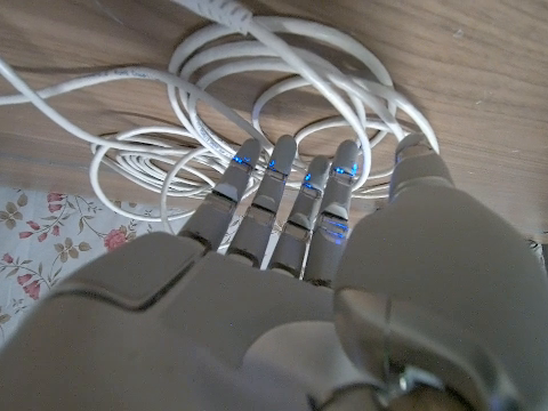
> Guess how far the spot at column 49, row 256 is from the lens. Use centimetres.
60.1 cm
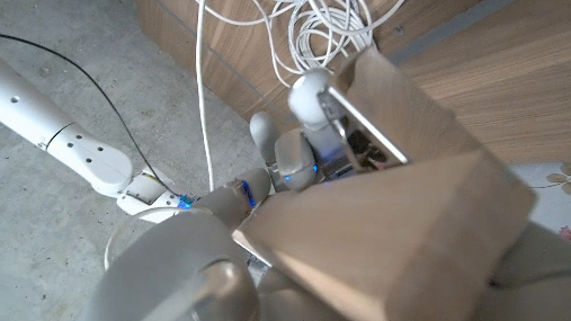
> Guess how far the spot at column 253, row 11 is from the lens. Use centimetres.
47.6 cm
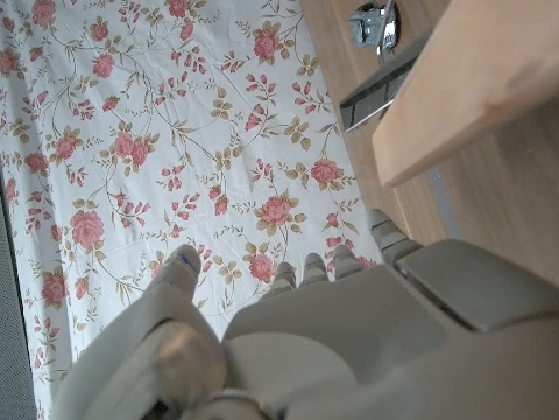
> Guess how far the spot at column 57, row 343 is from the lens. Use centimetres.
54.8 cm
